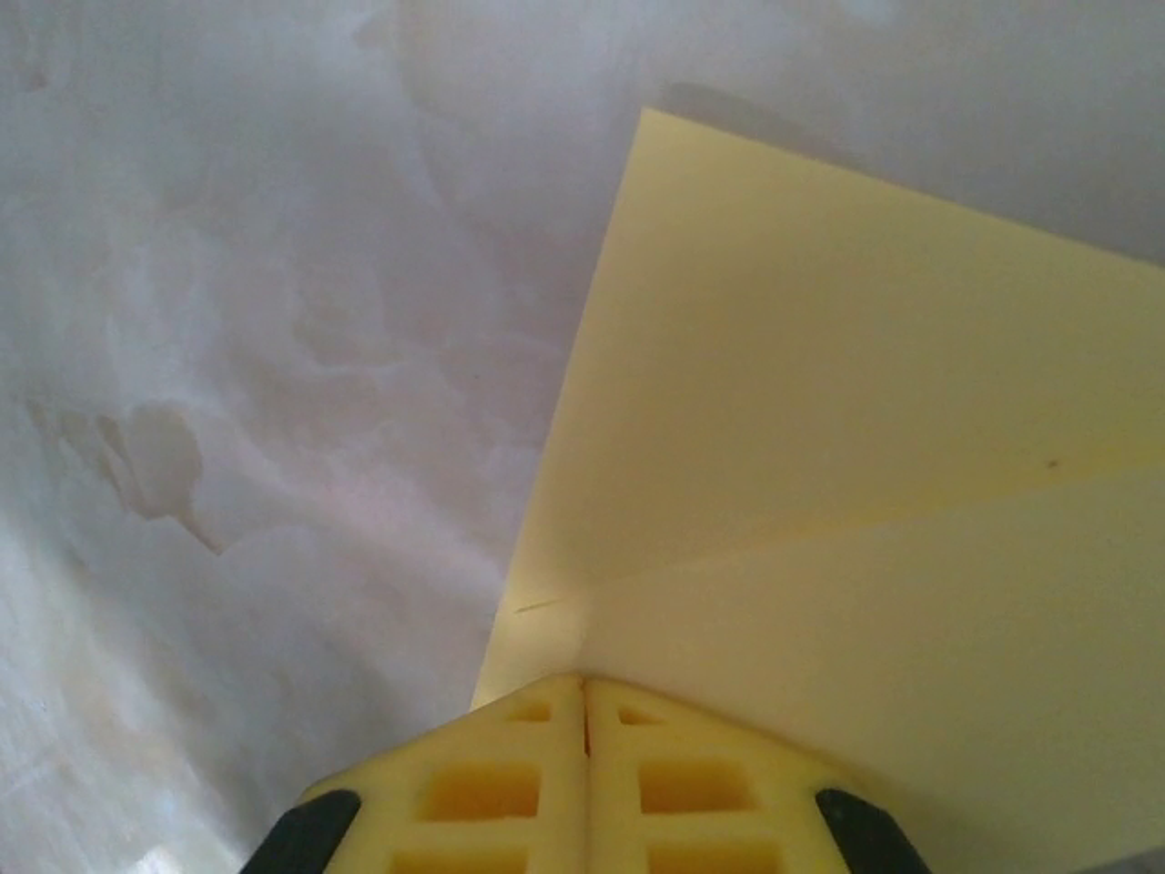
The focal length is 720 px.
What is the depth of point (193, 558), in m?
0.14
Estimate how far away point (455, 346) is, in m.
0.09
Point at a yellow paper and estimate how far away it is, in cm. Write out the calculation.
Position in the image: (827, 359)
Endpoints: (820, 747), (983, 218)
Size in pixels = √((983 - 820)² + (747 - 218)²) = 554 px
Actual size ≈ 5.4 cm
Depth = focal length · actual size / size in pixels = 720 · 5.4 / 554 = 7.0 cm
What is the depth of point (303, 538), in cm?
12.1
